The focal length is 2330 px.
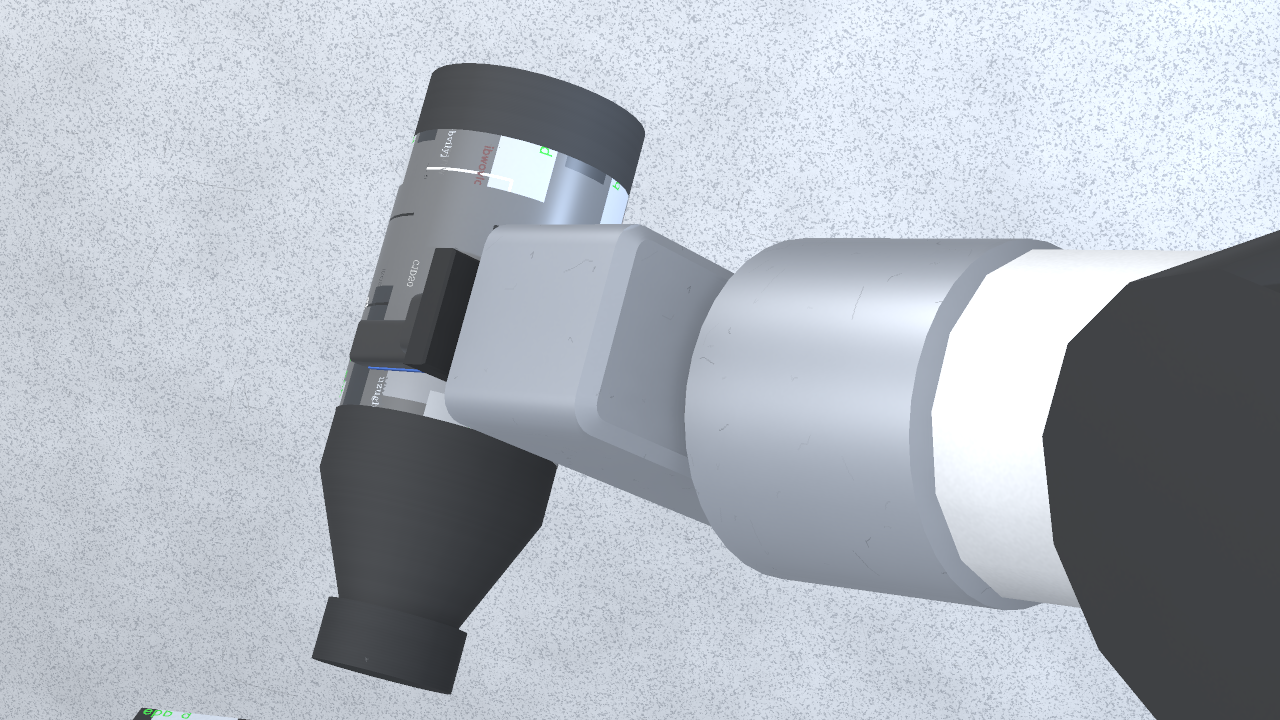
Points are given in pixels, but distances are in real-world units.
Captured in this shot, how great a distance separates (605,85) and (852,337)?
2.044ft

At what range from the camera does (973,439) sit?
36.6 cm

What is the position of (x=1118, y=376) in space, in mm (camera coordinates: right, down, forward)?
(68, 2, 332)

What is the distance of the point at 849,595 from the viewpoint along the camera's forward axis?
1063mm

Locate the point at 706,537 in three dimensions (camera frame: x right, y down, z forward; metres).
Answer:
(0.031, 0.082, 1.074)

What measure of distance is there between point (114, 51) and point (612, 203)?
0.625 metres

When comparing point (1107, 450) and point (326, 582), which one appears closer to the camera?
point (1107, 450)

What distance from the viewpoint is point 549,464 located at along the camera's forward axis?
1.599 feet

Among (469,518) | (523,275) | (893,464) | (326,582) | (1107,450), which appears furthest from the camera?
(326,582)

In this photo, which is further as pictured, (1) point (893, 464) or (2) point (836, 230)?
(2) point (836, 230)

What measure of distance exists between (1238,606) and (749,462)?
99 millimetres

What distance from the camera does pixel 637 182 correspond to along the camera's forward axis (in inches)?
39.75

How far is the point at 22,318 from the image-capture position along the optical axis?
1.145m

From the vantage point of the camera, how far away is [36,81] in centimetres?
108.5

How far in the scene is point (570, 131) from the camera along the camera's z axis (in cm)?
48.7

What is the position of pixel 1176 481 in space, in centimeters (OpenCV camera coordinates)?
(7.6, 1.7, 32.8)

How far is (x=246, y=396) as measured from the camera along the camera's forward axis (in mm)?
1122

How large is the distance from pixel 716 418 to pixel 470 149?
0.110 m

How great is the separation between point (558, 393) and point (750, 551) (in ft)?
0.150

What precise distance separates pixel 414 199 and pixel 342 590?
83 mm

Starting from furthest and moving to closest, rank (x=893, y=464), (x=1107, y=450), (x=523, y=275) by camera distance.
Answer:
(x=523, y=275) → (x=893, y=464) → (x=1107, y=450)

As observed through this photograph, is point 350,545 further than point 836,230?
No

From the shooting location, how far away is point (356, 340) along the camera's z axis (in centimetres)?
47.6
